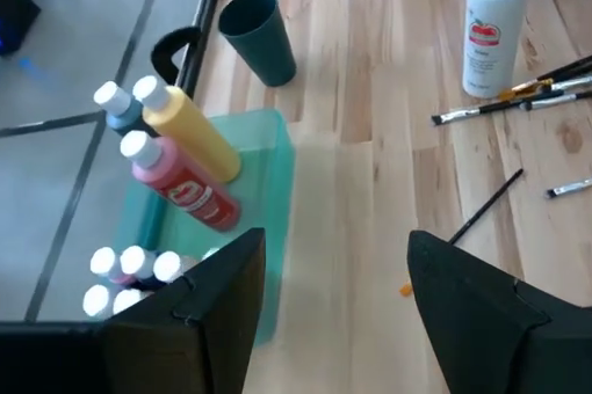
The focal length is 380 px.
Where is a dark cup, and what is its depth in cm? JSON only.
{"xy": [265, 29], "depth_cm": 44.4}
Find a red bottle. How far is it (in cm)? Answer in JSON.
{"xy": [167, 169], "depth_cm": 33.3}
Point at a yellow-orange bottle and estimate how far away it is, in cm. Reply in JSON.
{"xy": [175, 117], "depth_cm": 36.9}
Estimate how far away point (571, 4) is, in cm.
43.7
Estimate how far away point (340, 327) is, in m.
0.359
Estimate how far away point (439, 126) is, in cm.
42.1
